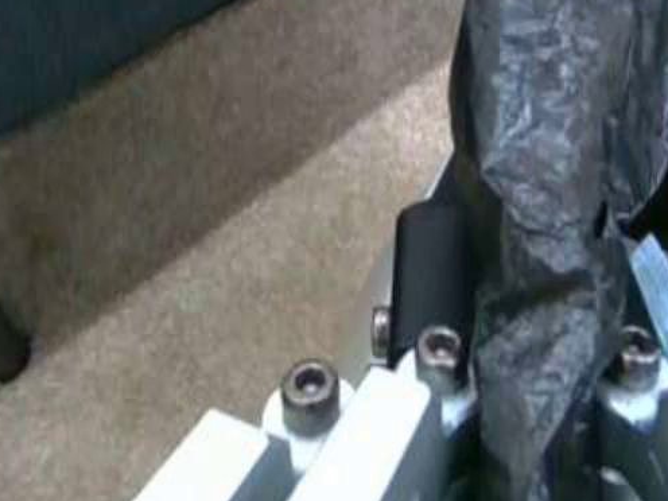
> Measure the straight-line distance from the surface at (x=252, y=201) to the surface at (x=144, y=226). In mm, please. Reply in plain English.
Estimated: 73mm.
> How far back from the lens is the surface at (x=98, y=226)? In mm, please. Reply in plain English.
It's 473mm away.
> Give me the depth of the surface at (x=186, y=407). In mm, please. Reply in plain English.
Its depth is about 436mm.
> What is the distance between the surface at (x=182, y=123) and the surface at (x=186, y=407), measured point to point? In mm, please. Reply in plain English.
Approximately 162mm.
